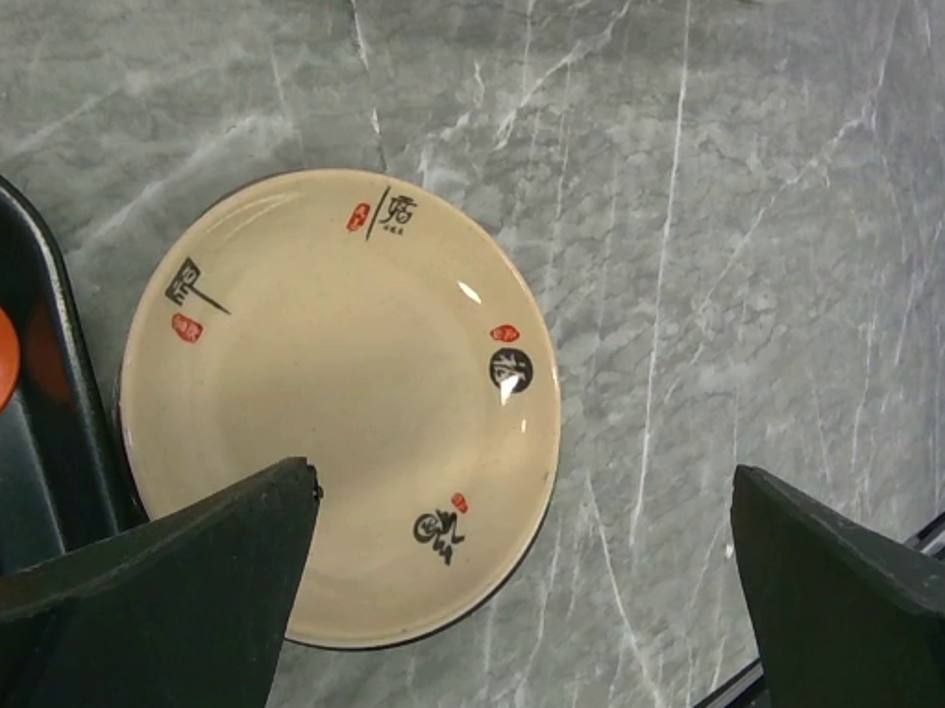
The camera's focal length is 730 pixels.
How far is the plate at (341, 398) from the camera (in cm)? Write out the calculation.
True size ≈ 15.5 cm
Edge pixels: (174, 246), (522, 556)
Size in pixels = √((522 − 174)² + (556 − 246)²) = 466 px
Depth = focal length × true size ÷ size in pixels = 730 × 15.5 ÷ 466 = 24.3 cm
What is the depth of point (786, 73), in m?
0.464
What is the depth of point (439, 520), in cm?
26.3
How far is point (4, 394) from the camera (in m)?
0.198
